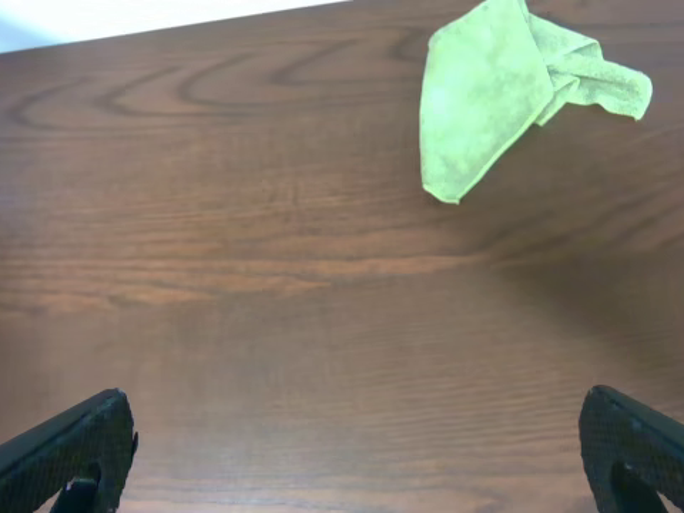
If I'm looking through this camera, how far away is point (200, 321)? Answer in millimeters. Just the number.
410
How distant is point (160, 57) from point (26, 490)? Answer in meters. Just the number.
0.56
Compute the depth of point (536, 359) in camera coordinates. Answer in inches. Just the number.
14
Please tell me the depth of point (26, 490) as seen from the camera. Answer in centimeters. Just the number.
7
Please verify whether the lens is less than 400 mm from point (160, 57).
no
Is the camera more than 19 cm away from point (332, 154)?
yes
